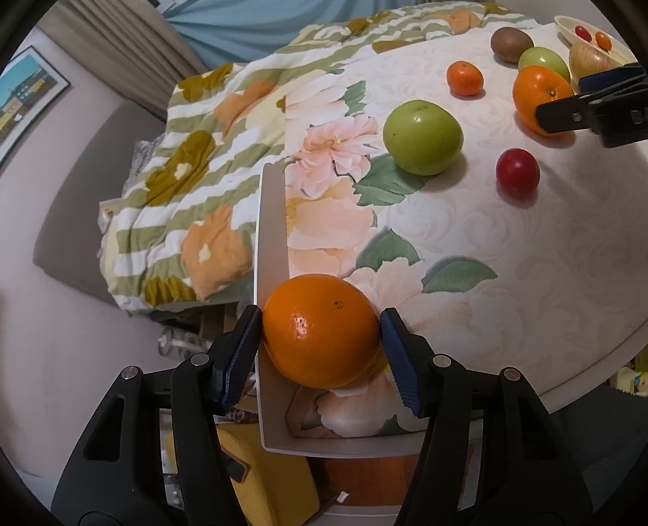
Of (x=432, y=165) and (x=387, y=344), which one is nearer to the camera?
(x=387, y=344)

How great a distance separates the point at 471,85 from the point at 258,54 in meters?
1.49

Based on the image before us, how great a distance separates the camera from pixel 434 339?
12.1cm

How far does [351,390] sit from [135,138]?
4.906 feet

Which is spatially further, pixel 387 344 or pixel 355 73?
pixel 355 73

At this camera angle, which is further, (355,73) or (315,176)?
(355,73)

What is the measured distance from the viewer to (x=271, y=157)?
0.56 m

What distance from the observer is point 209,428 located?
51 mm

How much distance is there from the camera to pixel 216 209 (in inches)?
23.23

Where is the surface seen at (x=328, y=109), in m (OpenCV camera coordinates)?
(0.005, -0.165, 0.236)

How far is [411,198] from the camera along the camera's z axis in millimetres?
158

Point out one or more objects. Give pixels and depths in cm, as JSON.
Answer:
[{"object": "orange", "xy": [319, 329], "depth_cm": 9.9}]

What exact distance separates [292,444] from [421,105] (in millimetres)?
203

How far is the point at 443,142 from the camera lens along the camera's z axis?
12.3 cm

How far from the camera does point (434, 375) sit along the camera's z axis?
0.235 ft

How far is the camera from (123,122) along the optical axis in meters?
0.88

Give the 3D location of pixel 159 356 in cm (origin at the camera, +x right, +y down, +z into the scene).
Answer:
(-72.8, 43.2, 89.8)

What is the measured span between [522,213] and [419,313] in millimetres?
92
